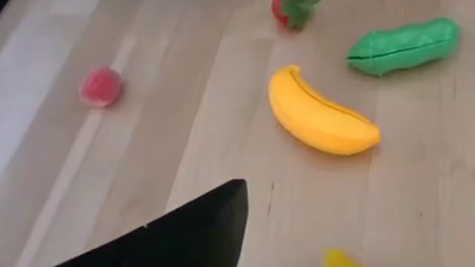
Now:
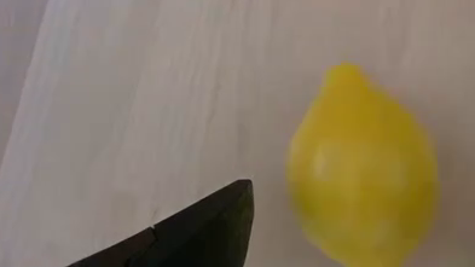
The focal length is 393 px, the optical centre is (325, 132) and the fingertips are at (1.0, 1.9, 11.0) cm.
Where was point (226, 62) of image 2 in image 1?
[267, 253]
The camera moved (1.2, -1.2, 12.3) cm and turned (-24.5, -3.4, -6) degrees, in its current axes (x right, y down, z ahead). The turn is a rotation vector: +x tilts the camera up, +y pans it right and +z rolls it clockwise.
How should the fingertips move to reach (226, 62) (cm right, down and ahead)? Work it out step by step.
Same point in image 1: (267, 253)
Lens distortion: small
Without the rotation = (267, 253) rotated by (24.5, 3.4, 6) degrees = (289, 76)
Parallax in x = 289 - 226 = 63 px
Pixels from centre = 289 - 325 = -36 px
Depth = (focal length * move right - pixels from centre * move ahead) / parallax = (393 * 1.2 - (-36) * 12.3) / 63 = (471.6 - (-442.8)) / 63 = 914.4 / 63 = 14.5 cm
Right of the camera = (x - centre x) * depth / focal length = (226 - 325) * 14.5 / 393 = -3.7 cm
Down from the camera = (y - centre y) * depth / focal length = (62 - 132) * 14.5 / 393 = -2.6 cm
From the fingertips = (right, down, depth) - fingertips = (-3.7, -2.6, 14.5) - (1.0, 1.9, 11.0) = (-4.7, -4.5, 3.5) cm
Is that point where the fingertips would close? no
